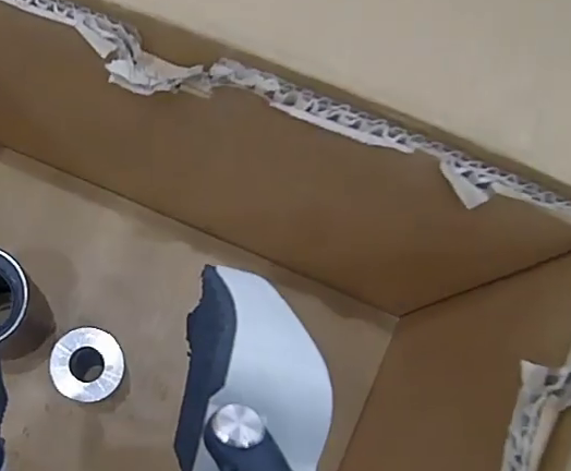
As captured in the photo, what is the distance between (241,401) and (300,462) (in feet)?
0.049

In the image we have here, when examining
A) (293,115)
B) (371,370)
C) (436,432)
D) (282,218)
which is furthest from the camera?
(371,370)

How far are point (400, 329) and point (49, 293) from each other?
20.9 cm

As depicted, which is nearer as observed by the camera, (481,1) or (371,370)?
(481,1)

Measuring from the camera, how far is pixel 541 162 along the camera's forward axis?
0.641 ft

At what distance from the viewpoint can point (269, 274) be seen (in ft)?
1.072

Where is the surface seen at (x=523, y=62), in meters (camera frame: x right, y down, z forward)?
(0.074, -0.055, 0.201)

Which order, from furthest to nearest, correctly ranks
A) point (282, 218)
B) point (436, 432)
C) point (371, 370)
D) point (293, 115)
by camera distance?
point (371, 370)
point (282, 218)
point (436, 432)
point (293, 115)

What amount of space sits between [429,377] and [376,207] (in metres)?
0.089

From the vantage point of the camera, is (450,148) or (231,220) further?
(231,220)

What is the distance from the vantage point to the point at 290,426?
0.301ft

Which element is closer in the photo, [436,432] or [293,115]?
[293,115]

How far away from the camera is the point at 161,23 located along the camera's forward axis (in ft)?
0.604

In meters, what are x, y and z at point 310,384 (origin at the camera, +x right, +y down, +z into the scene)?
(0.004, 0.027, 0.097)

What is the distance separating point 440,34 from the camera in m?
0.198

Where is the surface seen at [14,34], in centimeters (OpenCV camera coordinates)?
(-10.8, -8.4, 20.0)

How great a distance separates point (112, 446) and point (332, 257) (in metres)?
0.162

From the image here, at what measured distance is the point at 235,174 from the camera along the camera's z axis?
0.248 metres

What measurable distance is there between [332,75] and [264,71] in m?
0.023

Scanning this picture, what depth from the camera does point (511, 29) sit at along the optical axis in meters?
0.203

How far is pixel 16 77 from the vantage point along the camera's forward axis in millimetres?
231

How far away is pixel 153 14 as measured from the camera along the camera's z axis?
18.3 centimetres

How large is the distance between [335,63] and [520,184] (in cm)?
7.2
